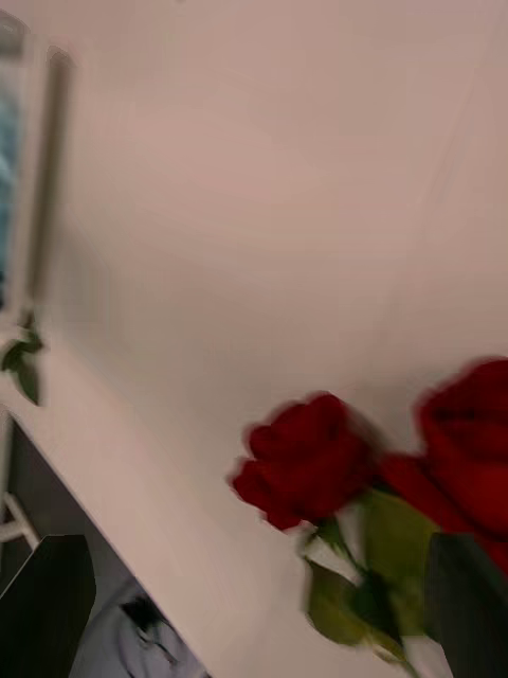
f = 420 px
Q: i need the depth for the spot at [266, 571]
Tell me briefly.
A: 32.9 cm.
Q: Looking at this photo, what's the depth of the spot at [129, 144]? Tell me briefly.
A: Close to 39.6 cm.
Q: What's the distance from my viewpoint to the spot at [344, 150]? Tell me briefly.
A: I'd estimate 25.3 cm.
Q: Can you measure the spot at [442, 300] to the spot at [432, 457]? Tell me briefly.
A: ~9.1 cm
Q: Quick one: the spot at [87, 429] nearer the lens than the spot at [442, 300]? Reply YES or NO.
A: NO
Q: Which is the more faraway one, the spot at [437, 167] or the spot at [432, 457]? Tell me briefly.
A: That's the spot at [437, 167].
